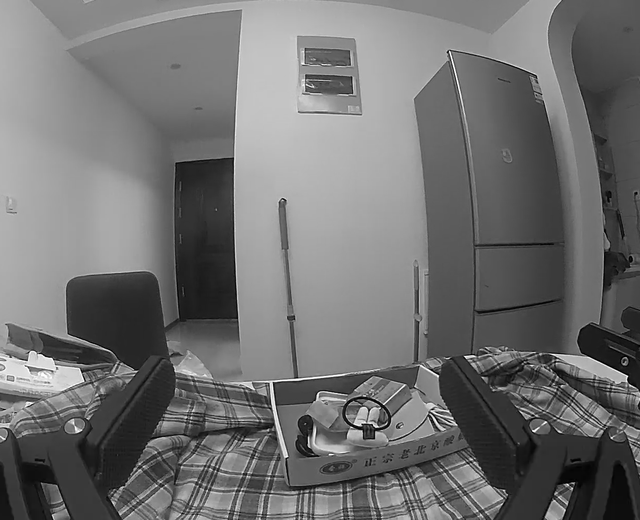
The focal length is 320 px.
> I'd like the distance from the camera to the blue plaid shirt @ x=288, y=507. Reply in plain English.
0.7 ft or so.
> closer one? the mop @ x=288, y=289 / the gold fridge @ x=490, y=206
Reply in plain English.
That would be the gold fridge.
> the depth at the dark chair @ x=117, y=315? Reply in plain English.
Looks like 2.9 ft.
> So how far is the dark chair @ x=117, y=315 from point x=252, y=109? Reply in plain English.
Approximately 3.8 ft.
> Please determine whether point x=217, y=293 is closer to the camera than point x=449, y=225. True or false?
False
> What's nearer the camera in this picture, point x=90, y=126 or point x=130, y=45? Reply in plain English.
Point x=130, y=45, I think.
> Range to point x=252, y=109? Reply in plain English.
Maybe 4.8 ft.
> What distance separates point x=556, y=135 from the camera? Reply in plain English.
4.3 ft or so.
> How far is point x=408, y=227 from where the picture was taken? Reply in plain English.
5.1 ft or so.
